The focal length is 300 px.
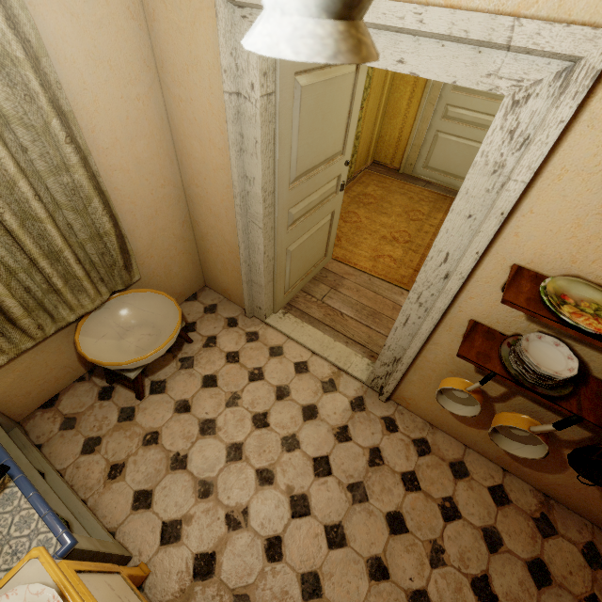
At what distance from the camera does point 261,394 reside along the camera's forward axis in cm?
247

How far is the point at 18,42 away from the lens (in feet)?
4.06

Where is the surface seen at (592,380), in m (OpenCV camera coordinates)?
(1.38, 0.38, 1.43)

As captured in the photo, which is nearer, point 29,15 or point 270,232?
point 29,15

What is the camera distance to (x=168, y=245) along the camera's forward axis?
2588mm

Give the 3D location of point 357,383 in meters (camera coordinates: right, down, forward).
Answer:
(0.49, 0.71, 2.60)

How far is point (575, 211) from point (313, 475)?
2.06 m

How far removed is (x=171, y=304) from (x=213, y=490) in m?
1.36

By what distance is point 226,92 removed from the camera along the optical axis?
1613 millimetres

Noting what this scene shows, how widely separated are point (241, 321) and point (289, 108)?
6.10 ft

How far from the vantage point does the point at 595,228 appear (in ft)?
3.67

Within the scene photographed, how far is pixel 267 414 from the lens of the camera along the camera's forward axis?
7.75 feet

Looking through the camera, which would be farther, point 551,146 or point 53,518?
point 53,518

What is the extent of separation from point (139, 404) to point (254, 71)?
7.73 ft

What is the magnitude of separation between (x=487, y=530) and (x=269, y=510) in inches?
56.0

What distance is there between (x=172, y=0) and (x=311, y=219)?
5.26 feet

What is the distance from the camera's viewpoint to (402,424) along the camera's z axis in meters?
2.38

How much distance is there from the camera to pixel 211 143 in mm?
1979

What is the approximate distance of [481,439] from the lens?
2176 mm

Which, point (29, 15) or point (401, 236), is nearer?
point (29, 15)

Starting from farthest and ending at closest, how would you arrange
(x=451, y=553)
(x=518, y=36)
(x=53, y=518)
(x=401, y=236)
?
1. (x=401, y=236)
2. (x=451, y=553)
3. (x=53, y=518)
4. (x=518, y=36)

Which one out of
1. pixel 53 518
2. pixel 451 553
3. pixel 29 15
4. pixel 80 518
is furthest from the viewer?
pixel 451 553

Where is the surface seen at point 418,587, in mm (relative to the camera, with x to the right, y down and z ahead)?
(680, 1662, 1747)
